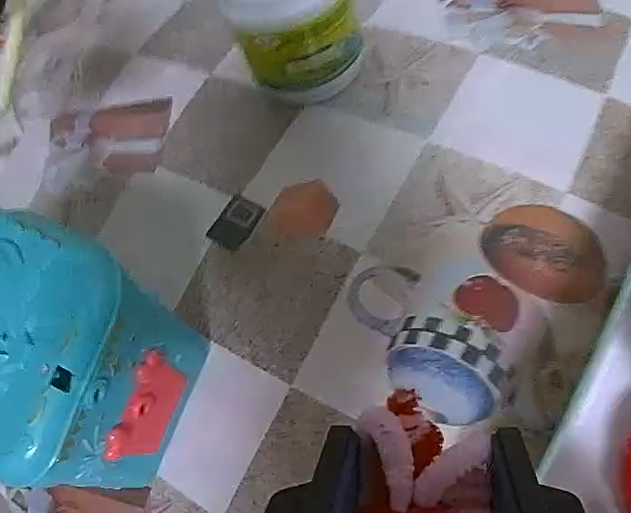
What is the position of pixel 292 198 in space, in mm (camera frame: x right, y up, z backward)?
(-11, 26, -252)

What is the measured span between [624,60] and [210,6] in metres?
0.247

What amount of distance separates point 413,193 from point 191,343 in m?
0.111

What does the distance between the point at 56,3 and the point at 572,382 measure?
458 mm

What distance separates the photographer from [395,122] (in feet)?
0.836

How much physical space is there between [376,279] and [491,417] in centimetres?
7.1

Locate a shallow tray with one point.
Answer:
(603,413)

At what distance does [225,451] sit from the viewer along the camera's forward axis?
0.213m

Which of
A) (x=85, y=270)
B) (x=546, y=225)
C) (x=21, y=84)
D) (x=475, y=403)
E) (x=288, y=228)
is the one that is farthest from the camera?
(x=21, y=84)

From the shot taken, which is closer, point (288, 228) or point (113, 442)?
point (113, 442)

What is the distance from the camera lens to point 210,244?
0.253 m

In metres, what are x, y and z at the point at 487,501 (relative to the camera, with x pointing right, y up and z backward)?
(0.035, -0.051, -0.105)

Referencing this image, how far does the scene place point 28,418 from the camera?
0.477ft

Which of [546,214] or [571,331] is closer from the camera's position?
[571,331]

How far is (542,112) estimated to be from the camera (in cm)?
23.7

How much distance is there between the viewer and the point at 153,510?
21.0 cm

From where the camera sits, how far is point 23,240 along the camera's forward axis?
0.169m

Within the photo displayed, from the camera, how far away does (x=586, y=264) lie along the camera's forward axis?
20.4cm
